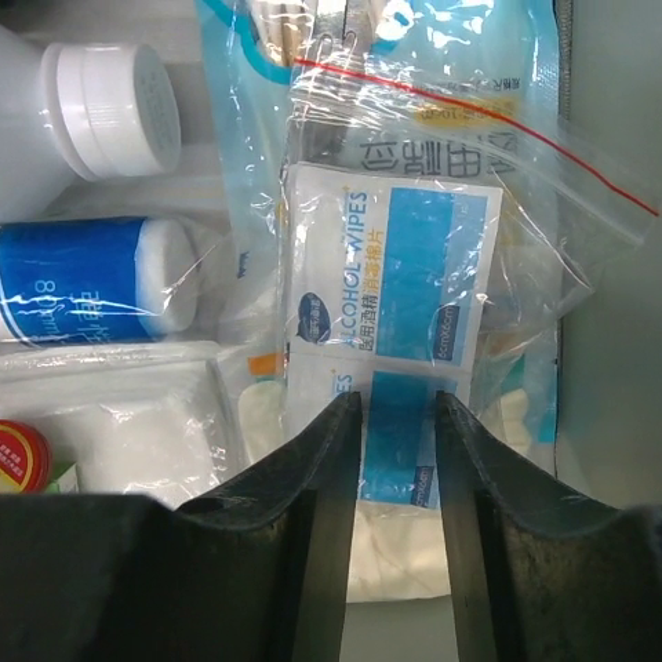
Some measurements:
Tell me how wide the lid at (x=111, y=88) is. 2.4 cm.
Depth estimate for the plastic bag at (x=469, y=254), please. 13.2 cm.
